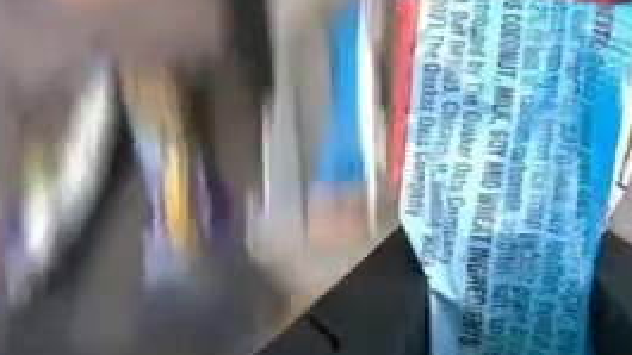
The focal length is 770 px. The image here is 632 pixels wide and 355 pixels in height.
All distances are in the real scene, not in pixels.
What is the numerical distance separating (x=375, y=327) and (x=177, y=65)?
291 mm

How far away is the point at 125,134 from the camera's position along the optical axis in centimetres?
35.0

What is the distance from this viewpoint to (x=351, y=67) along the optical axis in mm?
348

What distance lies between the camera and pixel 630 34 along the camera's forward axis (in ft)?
0.26

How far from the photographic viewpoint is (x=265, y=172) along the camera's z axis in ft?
1.07

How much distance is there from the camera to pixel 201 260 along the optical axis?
30.3 cm

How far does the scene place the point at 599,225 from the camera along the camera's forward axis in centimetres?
8.2

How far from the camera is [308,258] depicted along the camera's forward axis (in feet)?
0.99

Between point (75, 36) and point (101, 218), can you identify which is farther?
point (75, 36)

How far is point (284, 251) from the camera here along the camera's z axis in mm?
305

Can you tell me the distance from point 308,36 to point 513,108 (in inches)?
11.36

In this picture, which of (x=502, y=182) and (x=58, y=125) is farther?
(x=58, y=125)

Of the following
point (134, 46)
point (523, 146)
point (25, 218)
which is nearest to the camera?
point (523, 146)

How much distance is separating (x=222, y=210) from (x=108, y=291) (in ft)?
0.17

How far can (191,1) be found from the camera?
37.1 centimetres

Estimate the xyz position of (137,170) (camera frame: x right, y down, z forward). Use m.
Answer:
(-0.075, -0.004, 0.340)

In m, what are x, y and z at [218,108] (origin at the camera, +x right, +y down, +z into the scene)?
(-0.042, -0.031, 0.344)

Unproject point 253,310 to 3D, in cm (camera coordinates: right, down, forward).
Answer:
(-2.2, 4.8, 29.0)

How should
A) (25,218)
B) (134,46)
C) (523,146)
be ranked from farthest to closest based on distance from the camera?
(134,46) → (25,218) → (523,146)

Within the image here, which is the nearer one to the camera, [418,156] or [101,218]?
[418,156]

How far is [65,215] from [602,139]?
0.898 feet

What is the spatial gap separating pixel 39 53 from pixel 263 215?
5.85 inches

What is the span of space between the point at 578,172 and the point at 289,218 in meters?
0.23
